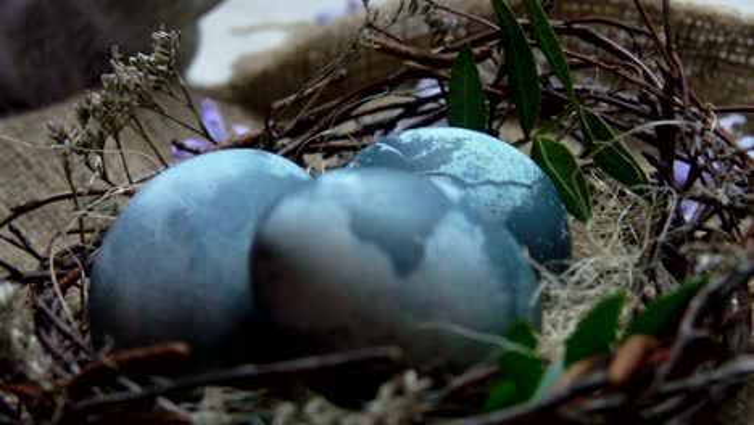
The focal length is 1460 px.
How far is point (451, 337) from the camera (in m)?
0.26
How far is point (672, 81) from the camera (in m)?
0.32
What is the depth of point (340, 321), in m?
0.25
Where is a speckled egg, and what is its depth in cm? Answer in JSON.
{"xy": [387, 268], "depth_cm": 25.2}
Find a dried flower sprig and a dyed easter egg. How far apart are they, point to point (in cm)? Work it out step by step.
Dried flower sprig: at (128, 103), depth ≈ 33.3 cm
Dyed easter egg: at (189, 256), depth ≈ 27.5 cm
Difference across the image ≈ 4.0 cm
Depth difference = 33.3 - 27.5 = 5.8 cm
Distance = √(difference across the image² + depth difference²) = √(4.0² + 5.8²) = 7.0 cm
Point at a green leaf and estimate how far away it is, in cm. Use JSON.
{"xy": [516, 371], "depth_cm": 25.3}
